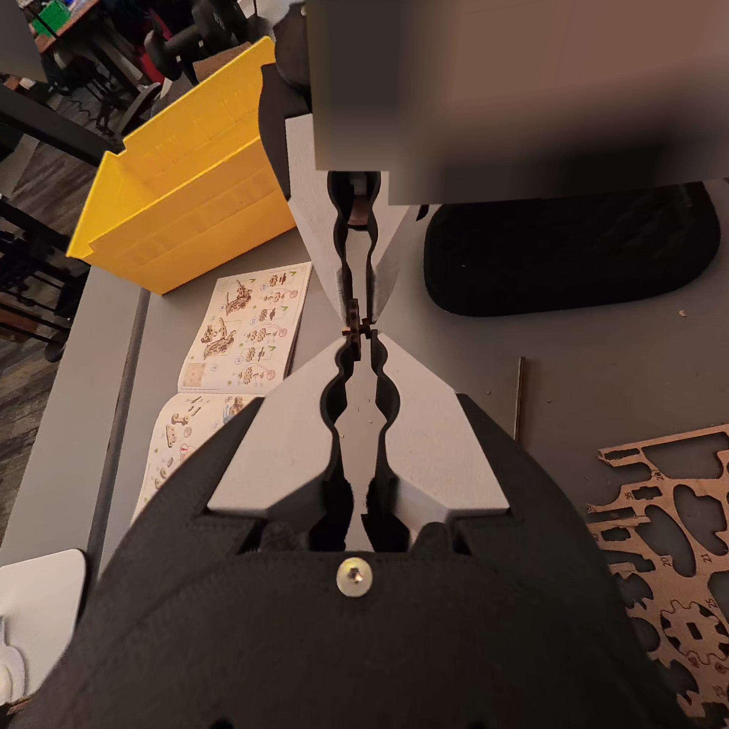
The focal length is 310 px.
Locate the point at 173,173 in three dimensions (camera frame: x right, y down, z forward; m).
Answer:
(-0.291, -0.292, 0.467)

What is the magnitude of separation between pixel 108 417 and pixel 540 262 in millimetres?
481

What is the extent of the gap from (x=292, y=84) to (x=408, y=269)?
16.6cm

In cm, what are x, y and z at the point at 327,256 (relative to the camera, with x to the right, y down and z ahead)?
(-1.7, -4.9, 13.9)

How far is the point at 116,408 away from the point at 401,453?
430 mm

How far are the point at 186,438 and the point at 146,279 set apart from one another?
0.234 m

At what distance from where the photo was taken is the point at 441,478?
0.230 feet

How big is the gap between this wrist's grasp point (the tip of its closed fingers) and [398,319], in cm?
12.3

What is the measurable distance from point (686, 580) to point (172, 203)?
0.469 m

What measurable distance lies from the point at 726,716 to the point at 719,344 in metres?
0.176

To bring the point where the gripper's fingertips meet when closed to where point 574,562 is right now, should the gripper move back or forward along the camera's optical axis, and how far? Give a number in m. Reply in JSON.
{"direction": "back", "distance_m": 0.097}

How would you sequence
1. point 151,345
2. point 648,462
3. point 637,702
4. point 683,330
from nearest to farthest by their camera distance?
point 637,702 < point 648,462 < point 683,330 < point 151,345

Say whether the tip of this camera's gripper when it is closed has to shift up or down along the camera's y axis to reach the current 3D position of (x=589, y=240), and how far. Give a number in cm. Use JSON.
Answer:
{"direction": "up", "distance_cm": 7.1}

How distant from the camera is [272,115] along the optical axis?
0.483 ft

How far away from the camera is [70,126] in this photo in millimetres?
937

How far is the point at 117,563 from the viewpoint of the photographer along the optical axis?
0.056m

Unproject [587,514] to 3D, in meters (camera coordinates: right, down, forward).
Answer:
(0.125, 0.084, 0.172)

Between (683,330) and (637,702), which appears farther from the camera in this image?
(683,330)

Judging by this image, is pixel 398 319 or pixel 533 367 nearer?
pixel 533 367

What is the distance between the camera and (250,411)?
90mm

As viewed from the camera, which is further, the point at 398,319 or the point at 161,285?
the point at 161,285

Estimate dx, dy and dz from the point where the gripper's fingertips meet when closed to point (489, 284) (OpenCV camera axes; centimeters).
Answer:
(9.4, -4.5, 7.5)

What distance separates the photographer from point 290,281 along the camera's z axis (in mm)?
340

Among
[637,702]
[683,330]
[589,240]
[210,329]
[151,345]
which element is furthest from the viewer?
[151,345]

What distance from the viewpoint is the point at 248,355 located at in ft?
1.035

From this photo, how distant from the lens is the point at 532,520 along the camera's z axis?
0.062 meters

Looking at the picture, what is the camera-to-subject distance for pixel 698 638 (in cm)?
14.0
